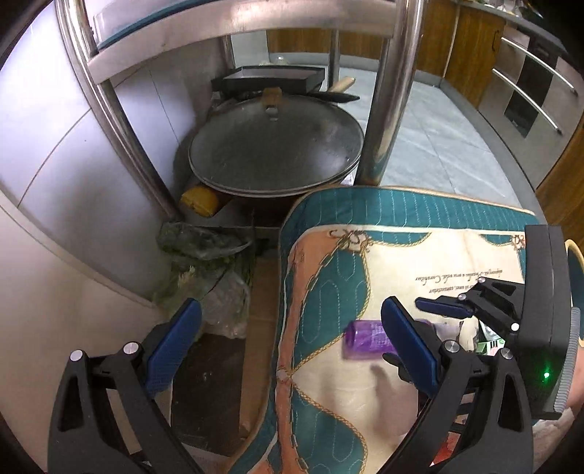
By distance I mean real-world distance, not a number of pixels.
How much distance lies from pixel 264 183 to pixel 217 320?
23.5cm

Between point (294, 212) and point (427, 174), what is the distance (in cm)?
57.4

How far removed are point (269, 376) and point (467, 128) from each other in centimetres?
137.1

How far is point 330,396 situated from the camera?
169mm

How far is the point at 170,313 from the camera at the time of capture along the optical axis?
33.9cm

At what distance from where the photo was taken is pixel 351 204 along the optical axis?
263 mm

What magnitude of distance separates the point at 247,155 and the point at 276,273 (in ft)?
0.810

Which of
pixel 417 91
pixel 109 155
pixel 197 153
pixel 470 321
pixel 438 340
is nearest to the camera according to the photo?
pixel 438 340

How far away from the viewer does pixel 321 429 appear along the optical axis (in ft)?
0.497

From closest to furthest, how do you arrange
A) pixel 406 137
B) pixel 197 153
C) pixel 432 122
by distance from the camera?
pixel 197 153, pixel 406 137, pixel 432 122

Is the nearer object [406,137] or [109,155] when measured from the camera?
[109,155]

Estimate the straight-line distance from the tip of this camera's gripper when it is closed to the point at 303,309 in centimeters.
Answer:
9.7

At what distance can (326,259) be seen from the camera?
23.8 cm

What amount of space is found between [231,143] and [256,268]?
0.848ft

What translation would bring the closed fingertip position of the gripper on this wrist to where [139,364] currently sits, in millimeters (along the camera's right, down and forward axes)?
(-53, 10, -73)

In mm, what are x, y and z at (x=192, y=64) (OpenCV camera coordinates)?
(-245, -440, 397)

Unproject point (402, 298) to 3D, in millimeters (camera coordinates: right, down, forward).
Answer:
(121, 64, 214)

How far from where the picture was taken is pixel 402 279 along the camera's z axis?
22.4 centimetres

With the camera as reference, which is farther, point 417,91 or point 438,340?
point 417,91

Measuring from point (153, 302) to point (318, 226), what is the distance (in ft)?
1.024

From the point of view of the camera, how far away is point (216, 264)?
40.6 cm

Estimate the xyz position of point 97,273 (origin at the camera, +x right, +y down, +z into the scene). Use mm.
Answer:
(-250, 45, 210)

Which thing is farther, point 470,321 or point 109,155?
point 109,155

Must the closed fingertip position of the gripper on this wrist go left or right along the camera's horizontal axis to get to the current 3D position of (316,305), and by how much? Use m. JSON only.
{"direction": "right", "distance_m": 0.027}

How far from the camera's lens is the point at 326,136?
352mm

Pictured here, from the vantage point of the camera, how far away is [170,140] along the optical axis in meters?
0.398

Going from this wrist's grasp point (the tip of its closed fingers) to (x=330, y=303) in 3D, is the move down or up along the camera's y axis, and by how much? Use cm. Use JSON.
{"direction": "down", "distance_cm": 2.9}
